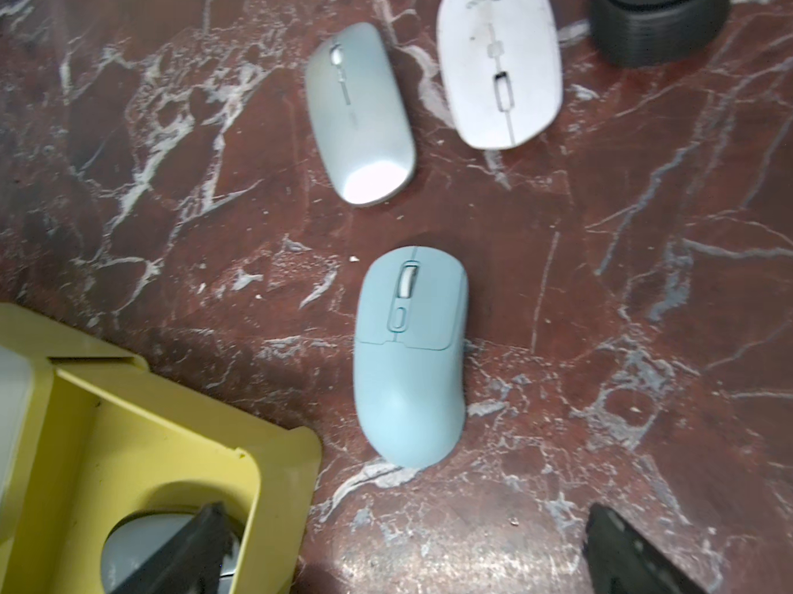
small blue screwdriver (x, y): can't see any small blue screwdriver
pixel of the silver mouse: (360, 114)
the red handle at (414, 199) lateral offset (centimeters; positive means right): red handle not found
